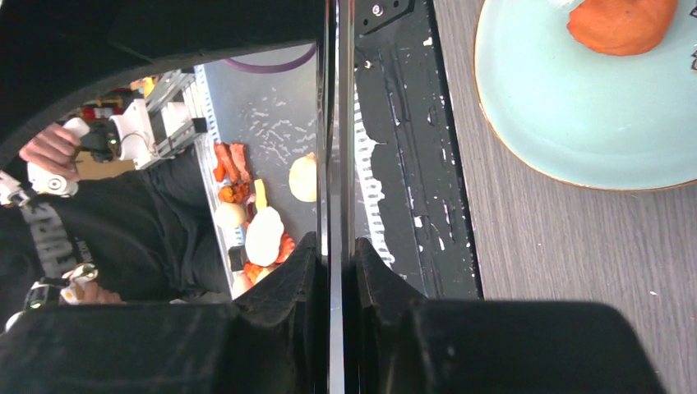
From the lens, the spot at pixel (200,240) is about 0.98 m away.
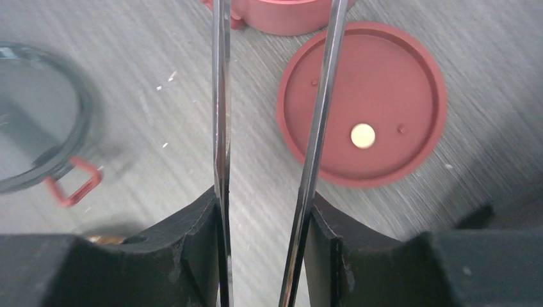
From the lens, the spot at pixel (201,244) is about 0.08 m away.
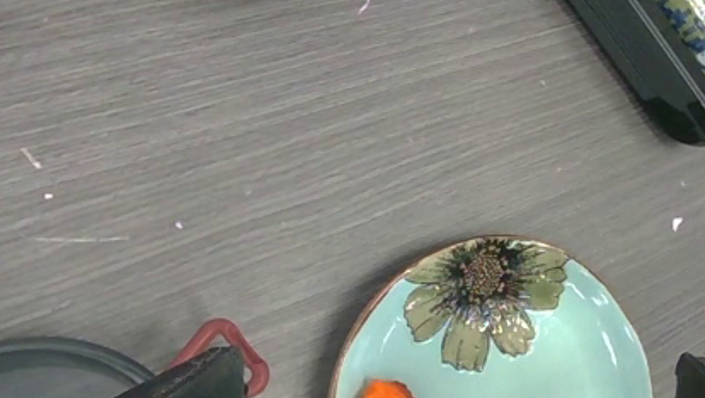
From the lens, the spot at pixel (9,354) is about 0.33 m away.
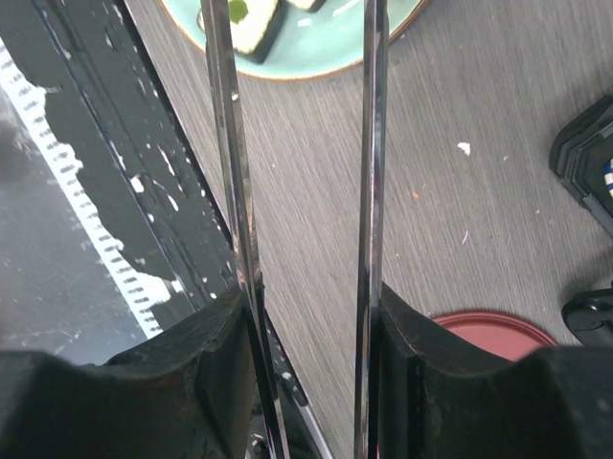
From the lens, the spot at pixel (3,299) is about 0.43 m away.
